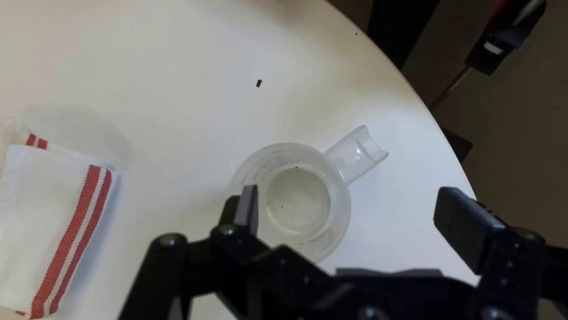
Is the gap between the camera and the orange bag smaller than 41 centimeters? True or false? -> I can't find the orange bag in this picture.
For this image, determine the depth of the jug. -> The depth of the jug is 30.0 centimeters.
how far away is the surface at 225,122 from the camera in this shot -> By my estimate, the surface at 225,122 is 32.0 centimeters from the camera.
